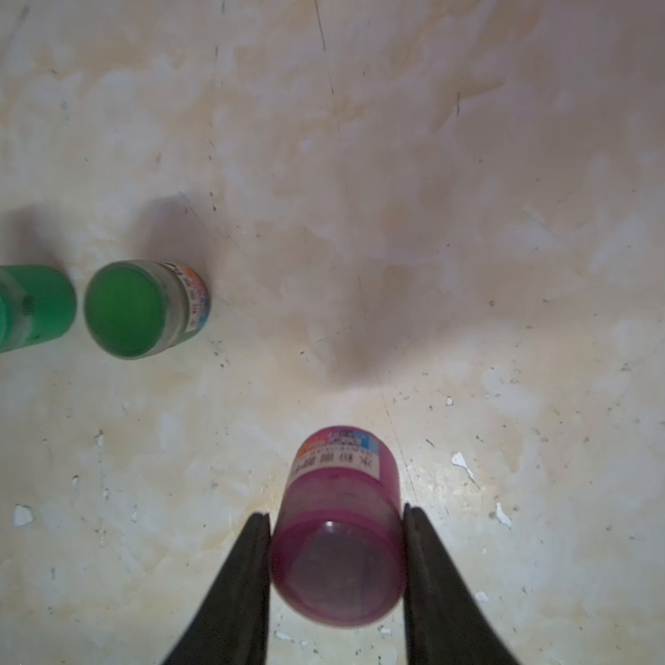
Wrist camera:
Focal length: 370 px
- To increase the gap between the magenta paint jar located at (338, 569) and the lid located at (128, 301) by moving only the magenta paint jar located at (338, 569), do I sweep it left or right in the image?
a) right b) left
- a
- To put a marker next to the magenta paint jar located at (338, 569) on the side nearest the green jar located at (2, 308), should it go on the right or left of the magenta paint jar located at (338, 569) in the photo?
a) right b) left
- b
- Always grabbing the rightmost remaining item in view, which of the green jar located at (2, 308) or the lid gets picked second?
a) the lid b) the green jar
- b
